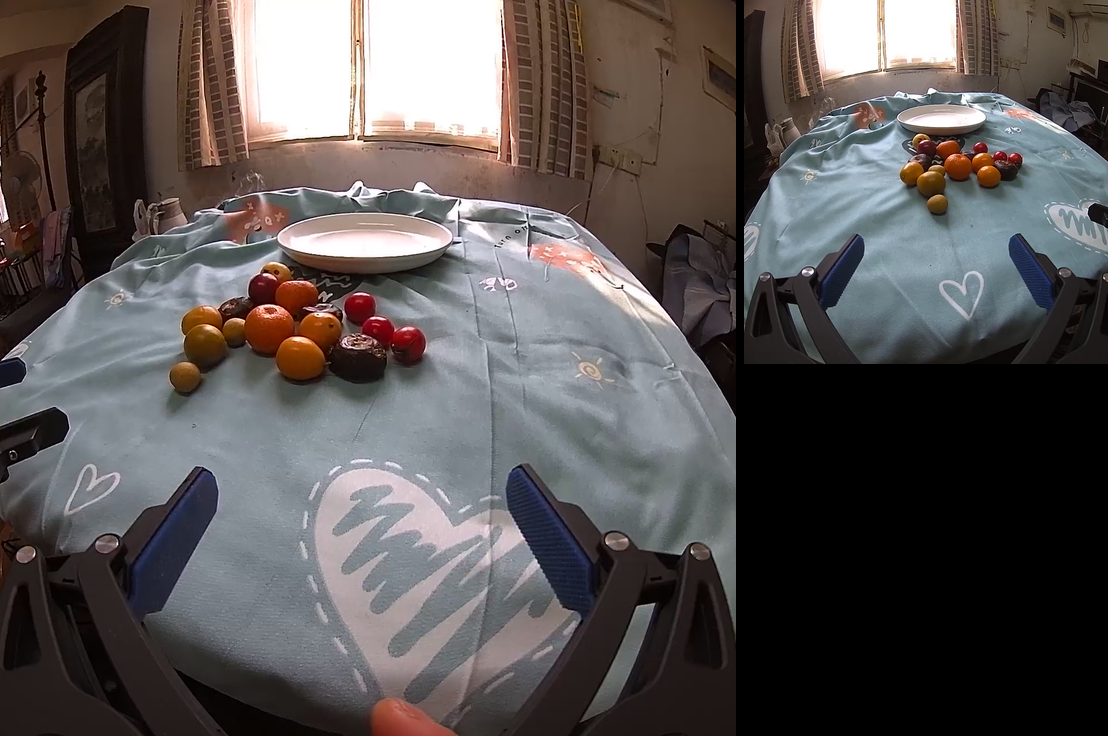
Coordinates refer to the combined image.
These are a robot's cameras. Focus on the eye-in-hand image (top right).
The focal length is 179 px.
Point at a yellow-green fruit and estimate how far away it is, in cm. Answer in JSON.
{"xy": [931, 183], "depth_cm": 25.3}
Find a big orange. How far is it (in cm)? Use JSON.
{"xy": [958, 166], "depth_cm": 28.2}
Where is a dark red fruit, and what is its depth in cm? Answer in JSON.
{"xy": [927, 148], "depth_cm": 33.9}
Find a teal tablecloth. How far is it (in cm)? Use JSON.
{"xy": [848, 202], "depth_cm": 25.5}
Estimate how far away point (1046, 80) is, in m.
1.214
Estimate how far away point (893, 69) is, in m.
1.058
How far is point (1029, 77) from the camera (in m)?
1.214
